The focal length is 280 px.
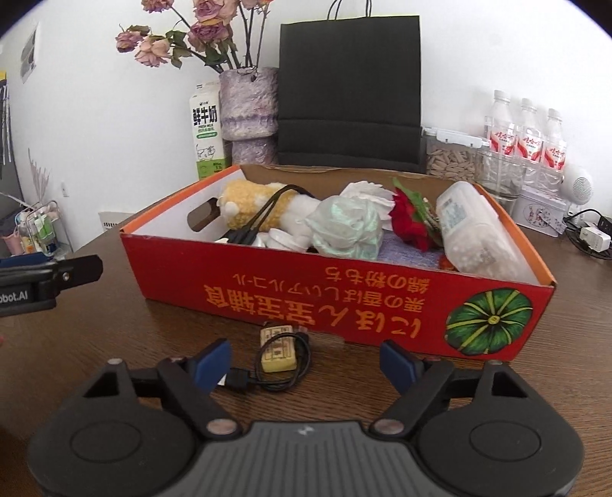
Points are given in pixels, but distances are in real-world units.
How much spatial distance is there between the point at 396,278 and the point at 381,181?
0.23 m

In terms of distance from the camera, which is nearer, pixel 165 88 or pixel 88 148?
pixel 165 88

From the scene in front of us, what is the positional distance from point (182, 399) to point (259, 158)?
1.797 ft

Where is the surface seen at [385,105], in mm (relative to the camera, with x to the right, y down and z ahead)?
(127, -276, 388)

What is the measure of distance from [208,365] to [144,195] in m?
0.98

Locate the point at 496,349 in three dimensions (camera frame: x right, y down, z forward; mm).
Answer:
(131, 51, 161)

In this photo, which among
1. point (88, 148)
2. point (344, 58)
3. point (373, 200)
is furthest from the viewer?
point (88, 148)

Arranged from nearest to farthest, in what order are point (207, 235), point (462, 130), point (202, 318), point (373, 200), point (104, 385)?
point (104, 385) → point (202, 318) → point (373, 200) → point (207, 235) → point (462, 130)

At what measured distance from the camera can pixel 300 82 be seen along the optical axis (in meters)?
0.42

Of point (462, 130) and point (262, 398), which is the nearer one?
point (262, 398)

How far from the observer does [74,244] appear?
51.24 inches

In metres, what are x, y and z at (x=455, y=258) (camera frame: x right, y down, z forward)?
(0.103, -0.012, 0.178)

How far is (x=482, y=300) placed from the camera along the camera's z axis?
0.468 ft

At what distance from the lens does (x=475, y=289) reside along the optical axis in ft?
0.46

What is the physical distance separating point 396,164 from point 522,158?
25.9 centimetres

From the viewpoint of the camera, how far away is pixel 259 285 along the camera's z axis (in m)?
0.18

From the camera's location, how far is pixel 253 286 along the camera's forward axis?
0.614ft

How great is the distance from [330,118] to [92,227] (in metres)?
1.30

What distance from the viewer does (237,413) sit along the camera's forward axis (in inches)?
6.01

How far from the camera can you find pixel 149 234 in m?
0.23

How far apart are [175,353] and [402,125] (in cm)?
44.2

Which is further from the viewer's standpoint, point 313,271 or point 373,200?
point 373,200

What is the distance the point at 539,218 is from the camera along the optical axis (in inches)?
13.84
